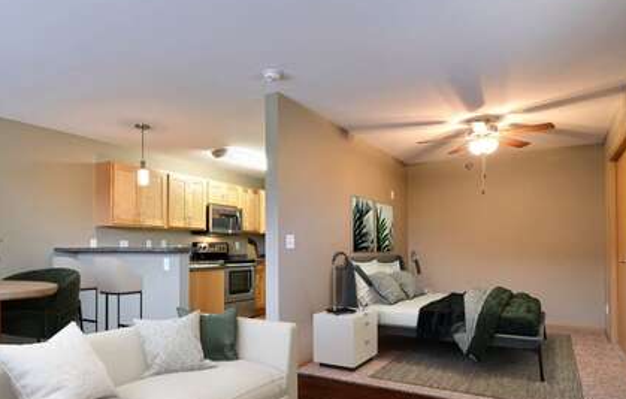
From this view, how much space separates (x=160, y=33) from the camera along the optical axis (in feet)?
9.66

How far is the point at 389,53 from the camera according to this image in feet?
10.9

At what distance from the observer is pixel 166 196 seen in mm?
6114

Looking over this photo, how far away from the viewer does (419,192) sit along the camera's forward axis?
7.48 m

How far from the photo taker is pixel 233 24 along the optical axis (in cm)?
286

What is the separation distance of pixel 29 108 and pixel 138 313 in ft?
7.57

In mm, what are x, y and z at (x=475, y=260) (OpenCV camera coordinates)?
(2534, 984, 6991)

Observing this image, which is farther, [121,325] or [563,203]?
[563,203]

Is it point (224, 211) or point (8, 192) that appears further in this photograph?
point (224, 211)

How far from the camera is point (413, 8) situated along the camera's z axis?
8.97ft

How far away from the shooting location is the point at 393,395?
11.1ft

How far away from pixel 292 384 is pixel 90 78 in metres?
2.88

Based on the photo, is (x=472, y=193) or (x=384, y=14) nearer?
(x=384, y=14)

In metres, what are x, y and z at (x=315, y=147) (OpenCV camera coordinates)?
(0.02, -0.53, 4.68)

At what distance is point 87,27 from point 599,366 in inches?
201

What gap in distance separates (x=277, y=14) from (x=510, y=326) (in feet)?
10.4

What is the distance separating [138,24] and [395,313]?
11.2ft

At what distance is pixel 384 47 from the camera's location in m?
3.22

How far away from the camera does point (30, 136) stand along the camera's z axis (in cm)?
480

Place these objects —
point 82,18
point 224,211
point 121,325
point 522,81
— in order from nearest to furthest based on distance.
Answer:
point 82,18 → point 522,81 → point 121,325 → point 224,211

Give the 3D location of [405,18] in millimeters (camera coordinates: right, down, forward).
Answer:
(557, -1089, 2855)

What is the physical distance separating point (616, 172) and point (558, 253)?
1.65 metres

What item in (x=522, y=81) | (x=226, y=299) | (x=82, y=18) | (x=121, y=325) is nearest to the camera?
(x=82, y=18)
